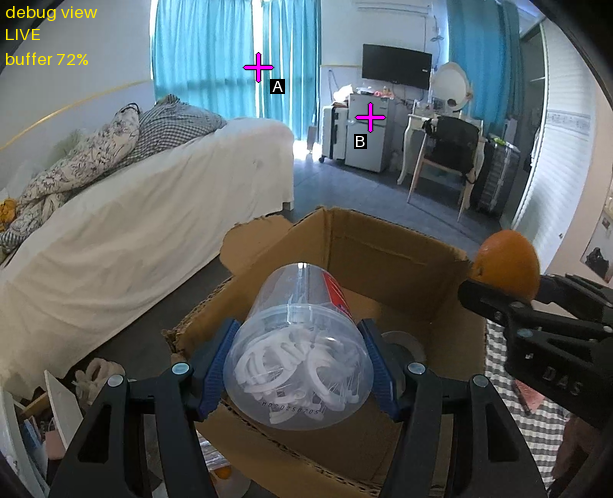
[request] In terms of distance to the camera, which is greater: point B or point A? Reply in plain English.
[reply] Between point B and point A, the one lying at greater depth is point A.
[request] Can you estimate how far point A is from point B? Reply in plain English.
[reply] The estimated distance from point A to point B is 1.857 m.
